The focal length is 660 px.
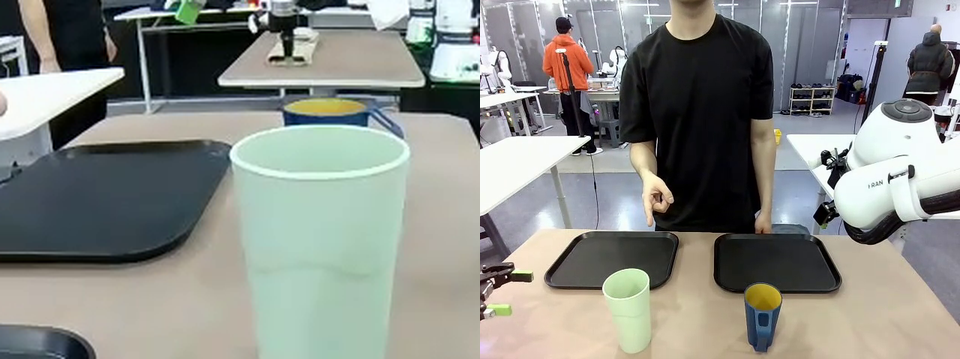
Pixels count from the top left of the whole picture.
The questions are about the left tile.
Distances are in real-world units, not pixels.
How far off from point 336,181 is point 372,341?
3.82 inches

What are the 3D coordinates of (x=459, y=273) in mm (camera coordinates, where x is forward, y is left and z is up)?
(520, -182, -74)

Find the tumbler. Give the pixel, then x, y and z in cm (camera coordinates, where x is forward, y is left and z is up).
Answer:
(319, 282), at (30.5, -3.8, -4.8)

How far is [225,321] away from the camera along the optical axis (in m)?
0.472

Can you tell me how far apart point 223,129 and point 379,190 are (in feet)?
2.289

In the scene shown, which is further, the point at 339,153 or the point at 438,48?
the point at 438,48

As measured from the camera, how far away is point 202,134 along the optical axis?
3.140 feet

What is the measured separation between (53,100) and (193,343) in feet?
3.260

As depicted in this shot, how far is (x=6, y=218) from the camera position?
0.699m

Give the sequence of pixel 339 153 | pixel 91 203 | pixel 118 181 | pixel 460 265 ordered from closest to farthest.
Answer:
pixel 339 153 → pixel 460 265 → pixel 91 203 → pixel 118 181

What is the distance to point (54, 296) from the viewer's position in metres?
0.527

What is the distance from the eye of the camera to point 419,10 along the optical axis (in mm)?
2683

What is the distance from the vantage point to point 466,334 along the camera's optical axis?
43.3 cm

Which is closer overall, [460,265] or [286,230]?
[286,230]

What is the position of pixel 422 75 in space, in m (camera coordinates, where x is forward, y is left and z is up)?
(2.024, -0.574, 0.343)

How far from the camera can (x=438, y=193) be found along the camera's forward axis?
2.265 feet

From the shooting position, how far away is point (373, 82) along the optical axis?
1873 mm

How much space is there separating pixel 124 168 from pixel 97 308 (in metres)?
0.356
